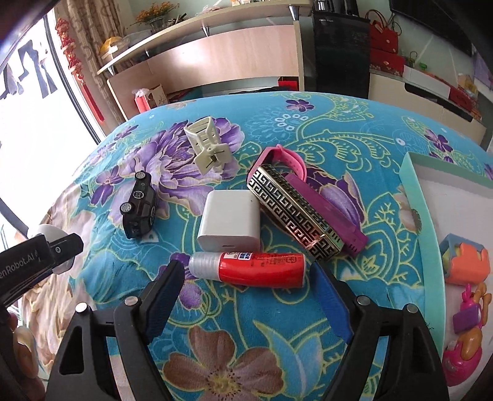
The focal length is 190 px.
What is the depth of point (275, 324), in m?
0.098
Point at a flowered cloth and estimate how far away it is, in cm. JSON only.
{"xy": [246, 324], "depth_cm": 10.1}
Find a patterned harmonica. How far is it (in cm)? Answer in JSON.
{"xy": [294, 213], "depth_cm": 11.8}
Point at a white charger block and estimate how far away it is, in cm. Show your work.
Position in the image: (230, 221)
Endpoints: (201, 220), (260, 220)
Apparent size = 260 - 201 = 59 px
Real size ≈ 4.0 cm
Depth = focal length × real size / apparent size = 190 × 4.0 / 59 = 12.9 cm
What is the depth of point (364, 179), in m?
0.152
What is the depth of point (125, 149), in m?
0.273
